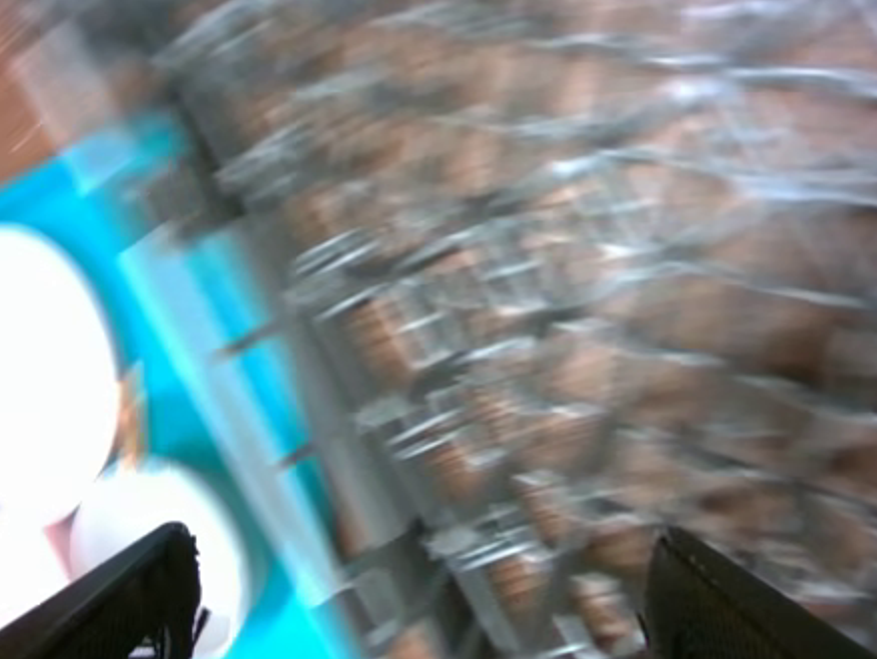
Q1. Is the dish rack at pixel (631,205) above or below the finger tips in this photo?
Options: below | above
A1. above

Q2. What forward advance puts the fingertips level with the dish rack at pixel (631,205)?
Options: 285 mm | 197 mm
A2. 197 mm

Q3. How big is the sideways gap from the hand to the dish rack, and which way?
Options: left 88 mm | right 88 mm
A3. right 88 mm

